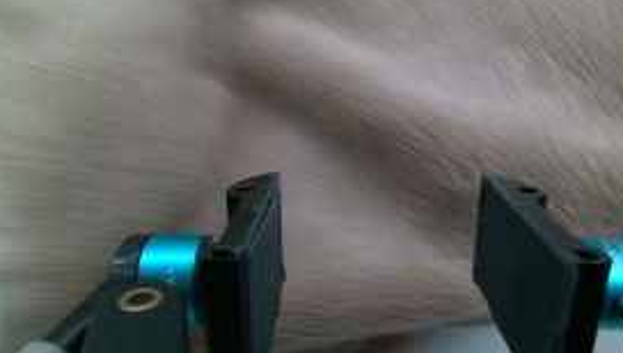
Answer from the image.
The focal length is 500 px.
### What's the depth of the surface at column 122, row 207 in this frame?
Roughly 167mm.

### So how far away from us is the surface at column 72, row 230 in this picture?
Roughly 165mm.

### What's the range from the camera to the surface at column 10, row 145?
Roughly 181mm.

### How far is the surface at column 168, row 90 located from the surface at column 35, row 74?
Roughly 54mm.

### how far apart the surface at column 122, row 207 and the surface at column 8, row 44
Roughly 94mm.

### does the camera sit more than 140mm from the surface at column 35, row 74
Yes.

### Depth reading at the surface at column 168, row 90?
Roughly 189mm.

